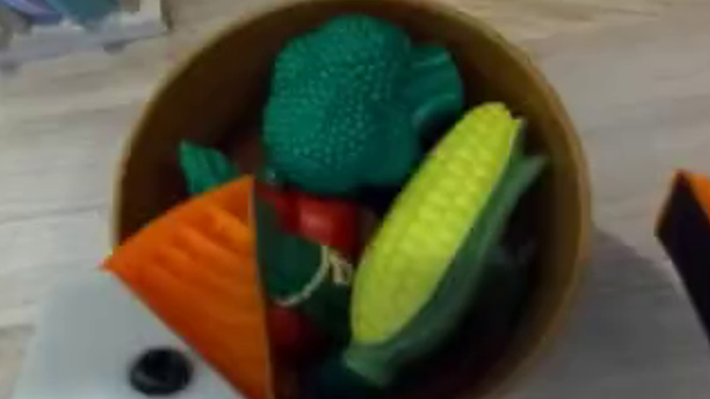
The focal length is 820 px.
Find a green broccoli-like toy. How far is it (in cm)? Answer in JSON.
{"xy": [368, 89], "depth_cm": 23.5}
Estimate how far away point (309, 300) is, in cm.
25.8
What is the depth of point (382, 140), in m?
0.243
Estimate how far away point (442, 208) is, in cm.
23.8
